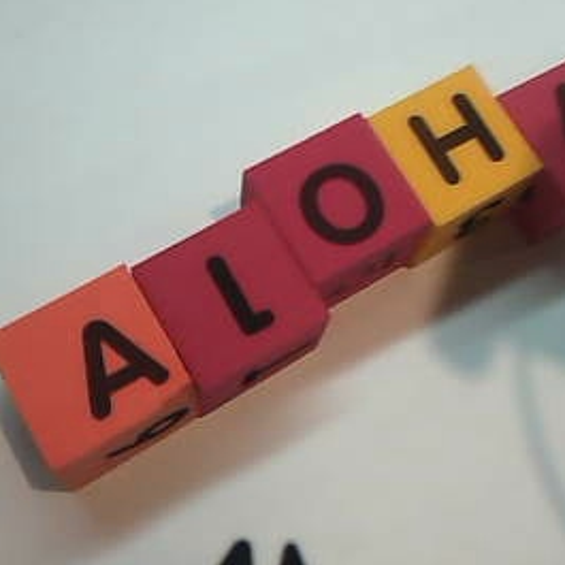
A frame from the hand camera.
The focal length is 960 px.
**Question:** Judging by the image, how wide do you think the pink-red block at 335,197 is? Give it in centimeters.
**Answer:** About 4.9 cm, judging by the image.

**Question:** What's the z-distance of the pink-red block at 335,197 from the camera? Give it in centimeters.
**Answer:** I'd say 34.8 cm.

